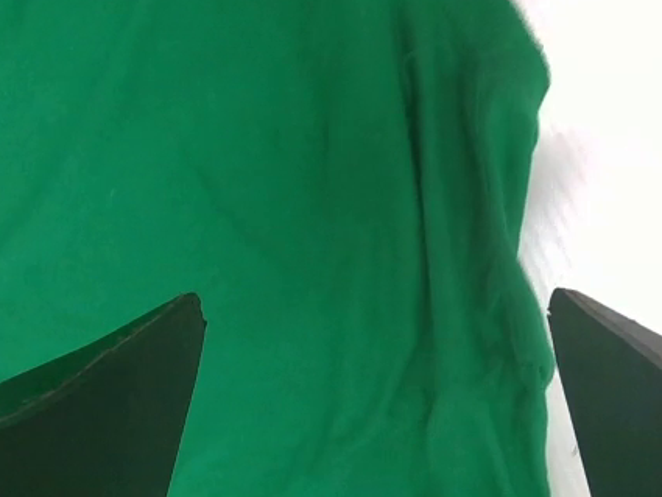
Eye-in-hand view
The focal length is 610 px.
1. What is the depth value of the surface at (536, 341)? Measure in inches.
8.9 inches.
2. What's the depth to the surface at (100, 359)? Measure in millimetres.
103 millimetres from the camera.
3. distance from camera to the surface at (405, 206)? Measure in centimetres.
About 24.0 centimetres.
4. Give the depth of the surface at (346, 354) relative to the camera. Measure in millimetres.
I'd say 267 millimetres.
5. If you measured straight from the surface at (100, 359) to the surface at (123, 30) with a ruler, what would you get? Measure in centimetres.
Approximately 19.8 centimetres.
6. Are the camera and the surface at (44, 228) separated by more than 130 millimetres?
yep
